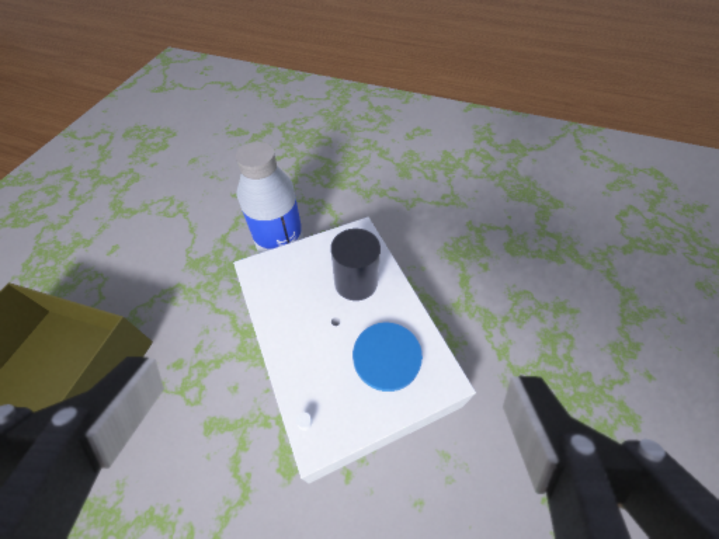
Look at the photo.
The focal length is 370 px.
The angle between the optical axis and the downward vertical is 34°.
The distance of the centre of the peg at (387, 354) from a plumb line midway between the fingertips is 7.6 cm.
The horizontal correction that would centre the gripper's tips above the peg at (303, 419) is 3.7 cm.
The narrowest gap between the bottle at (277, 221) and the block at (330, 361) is 0.5 cm.
